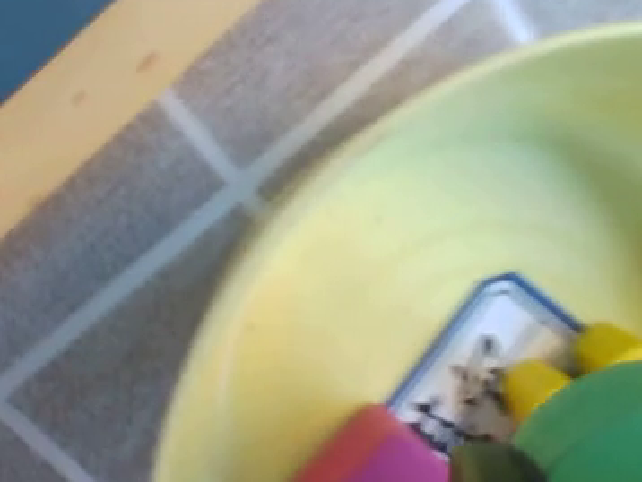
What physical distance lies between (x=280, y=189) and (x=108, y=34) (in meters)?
0.034

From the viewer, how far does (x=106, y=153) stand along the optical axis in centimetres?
14.9

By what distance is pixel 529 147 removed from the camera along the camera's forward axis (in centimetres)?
16.7

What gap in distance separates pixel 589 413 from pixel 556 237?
0.223ft

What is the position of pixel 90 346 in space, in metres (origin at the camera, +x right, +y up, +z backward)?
(-0.033, -0.015, -0.156)

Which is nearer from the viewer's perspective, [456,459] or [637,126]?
[456,459]

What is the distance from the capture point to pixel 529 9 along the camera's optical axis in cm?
16.4

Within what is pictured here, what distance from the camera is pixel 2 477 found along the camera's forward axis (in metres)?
0.156

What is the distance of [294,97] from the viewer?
0.509 feet

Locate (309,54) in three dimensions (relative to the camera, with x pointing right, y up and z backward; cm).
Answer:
(-0.2, 2.6, -15.5)

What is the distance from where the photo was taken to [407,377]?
0.168 meters

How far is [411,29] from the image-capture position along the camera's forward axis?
0.158 metres

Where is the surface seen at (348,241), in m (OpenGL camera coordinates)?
(0.004, 0.000, -0.161)

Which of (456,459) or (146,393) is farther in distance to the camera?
(146,393)

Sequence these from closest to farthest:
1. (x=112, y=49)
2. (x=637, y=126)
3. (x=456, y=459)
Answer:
1. (x=456, y=459)
2. (x=112, y=49)
3. (x=637, y=126)

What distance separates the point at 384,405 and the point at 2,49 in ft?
0.253

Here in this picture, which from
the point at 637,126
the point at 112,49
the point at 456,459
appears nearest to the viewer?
the point at 456,459

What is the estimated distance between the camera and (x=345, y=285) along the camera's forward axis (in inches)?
6.39

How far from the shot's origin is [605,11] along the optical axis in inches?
6.60

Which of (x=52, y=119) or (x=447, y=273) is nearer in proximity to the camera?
(x=52, y=119)

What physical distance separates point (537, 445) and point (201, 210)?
0.063 metres

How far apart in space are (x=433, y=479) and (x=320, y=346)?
26 mm
